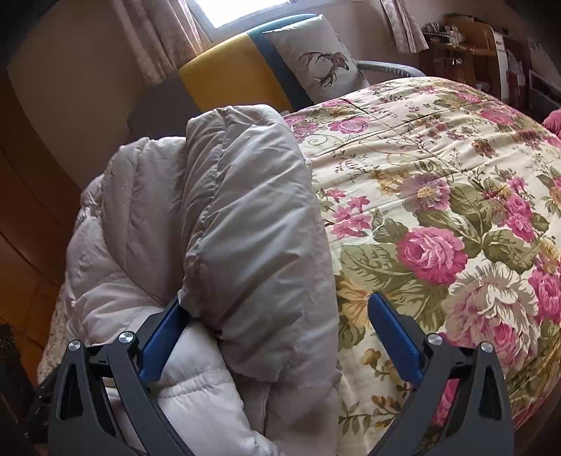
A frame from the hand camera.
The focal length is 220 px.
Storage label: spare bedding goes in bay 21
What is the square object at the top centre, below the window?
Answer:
It is a cushion with a picture on its cover.
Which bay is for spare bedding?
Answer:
Spare bedding goes in bay 21.
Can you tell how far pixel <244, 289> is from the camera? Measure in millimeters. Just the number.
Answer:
91
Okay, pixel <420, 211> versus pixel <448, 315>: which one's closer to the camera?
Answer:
pixel <448, 315>
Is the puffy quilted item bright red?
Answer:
No, the puffy quilted item is light grey, not bright red.
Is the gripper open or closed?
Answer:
It is open.
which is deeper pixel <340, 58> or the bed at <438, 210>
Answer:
pixel <340, 58>
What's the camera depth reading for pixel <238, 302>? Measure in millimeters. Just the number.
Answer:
92
